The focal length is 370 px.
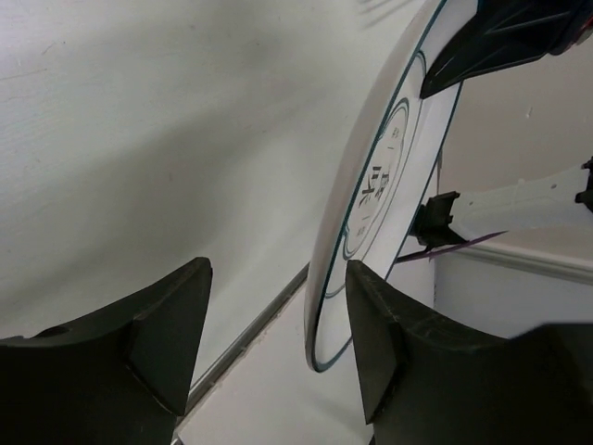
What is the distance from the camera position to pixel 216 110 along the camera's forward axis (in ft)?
1.068

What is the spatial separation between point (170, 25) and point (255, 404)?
413 millimetres

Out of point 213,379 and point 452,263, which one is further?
point 452,263

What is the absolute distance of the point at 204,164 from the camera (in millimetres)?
326

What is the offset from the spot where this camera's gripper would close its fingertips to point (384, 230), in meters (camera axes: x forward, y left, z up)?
(0.082, -0.066, 0.014)

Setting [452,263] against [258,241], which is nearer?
[258,241]

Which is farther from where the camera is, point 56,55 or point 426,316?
point 56,55

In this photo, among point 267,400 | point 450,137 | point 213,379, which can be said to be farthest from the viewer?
point 450,137

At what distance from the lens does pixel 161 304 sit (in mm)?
95

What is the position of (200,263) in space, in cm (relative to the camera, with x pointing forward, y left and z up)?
(13.8, 3.4, -1.4)

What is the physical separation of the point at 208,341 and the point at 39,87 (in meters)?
0.263

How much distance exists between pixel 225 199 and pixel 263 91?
0.118m

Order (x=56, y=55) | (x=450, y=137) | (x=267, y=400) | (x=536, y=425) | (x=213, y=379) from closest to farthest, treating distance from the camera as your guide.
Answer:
(x=536, y=425)
(x=56, y=55)
(x=213, y=379)
(x=267, y=400)
(x=450, y=137)

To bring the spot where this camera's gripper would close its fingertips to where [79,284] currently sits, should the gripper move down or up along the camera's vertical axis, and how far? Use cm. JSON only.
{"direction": "down", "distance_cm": 2.4}

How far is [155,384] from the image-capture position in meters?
0.090

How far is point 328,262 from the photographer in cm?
12.9

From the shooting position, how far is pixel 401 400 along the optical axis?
0.073 metres

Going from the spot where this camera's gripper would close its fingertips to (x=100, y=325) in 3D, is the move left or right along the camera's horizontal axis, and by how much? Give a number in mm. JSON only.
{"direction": "left", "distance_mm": 36}

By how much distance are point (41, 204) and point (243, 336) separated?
0.839ft

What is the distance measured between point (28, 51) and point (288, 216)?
0.294 meters

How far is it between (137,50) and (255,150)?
14.6cm

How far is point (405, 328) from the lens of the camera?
7.8cm

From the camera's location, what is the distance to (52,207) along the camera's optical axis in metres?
0.232

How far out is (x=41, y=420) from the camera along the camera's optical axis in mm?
55

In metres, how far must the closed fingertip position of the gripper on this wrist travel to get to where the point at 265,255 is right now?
0.273

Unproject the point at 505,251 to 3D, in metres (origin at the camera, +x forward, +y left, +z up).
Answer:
(0.879, -0.526, -0.062)

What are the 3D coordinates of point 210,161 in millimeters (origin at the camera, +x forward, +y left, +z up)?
(331, 72, 58)
